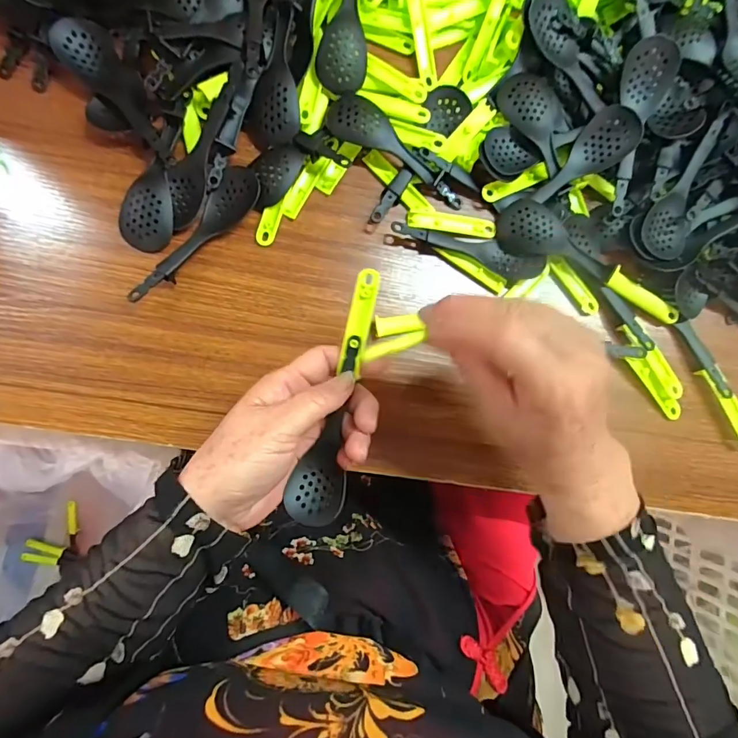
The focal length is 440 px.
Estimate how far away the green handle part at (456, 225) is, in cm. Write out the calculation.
Edge pixels: (405, 216), (495, 231)
Real span across the view: about 7.6 cm
Span in the image = sqrt((495 - 405)^2 + (231 - 216)^2) = 91 px
Distance from the camera = focal length * real span / span in the image = 440 * 7.6 / 91 = 36.7 cm
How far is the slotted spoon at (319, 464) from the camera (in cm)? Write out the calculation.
Edge pixels: (379, 275), (296, 523)
Real span across the view: about 18.2 cm
Span in the image = sqrt((379 - 296)^2 + (523 - 275)^2) = 262 px
Distance from the camera = focal length * real span / span in the image = 440 * 18.2 / 262 = 30.6 cm
